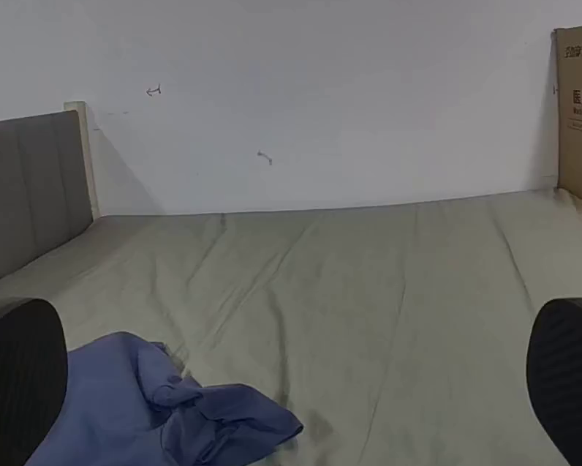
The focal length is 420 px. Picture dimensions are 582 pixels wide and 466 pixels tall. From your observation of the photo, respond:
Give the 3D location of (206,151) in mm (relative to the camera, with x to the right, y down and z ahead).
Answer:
(-261, -243, 1246)

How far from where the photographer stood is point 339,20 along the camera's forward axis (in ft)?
3.520

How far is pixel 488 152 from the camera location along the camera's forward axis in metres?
1.175

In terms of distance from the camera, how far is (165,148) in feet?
4.116

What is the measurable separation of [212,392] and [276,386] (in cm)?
10.1

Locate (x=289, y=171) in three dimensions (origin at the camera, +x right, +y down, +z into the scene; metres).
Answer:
(-0.003, -0.184, 1.244)

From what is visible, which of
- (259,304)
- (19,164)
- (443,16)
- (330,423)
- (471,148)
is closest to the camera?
(330,423)

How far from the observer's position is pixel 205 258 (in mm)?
966

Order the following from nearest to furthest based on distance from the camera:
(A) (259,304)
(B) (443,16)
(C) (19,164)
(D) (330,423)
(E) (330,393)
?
1. (D) (330,423)
2. (E) (330,393)
3. (A) (259,304)
4. (C) (19,164)
5. (B) (443,16)

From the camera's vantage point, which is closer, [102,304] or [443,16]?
[102,304]

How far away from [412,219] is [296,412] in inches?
28.42

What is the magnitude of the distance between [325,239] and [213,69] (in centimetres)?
60.2

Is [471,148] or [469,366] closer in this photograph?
[469,366]

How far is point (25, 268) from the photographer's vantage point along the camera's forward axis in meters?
0.918

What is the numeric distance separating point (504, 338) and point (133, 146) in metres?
1.156

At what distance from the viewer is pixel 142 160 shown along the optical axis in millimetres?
1276

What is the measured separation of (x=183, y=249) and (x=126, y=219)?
0.383m

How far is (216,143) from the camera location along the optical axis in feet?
4.048

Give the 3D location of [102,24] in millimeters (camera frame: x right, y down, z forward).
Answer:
(-620, -634, 1127)

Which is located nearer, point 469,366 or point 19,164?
point 469,366

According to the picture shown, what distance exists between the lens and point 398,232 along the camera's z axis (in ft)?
3.338

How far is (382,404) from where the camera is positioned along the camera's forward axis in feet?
1.610

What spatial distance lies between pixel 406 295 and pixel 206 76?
0.856m
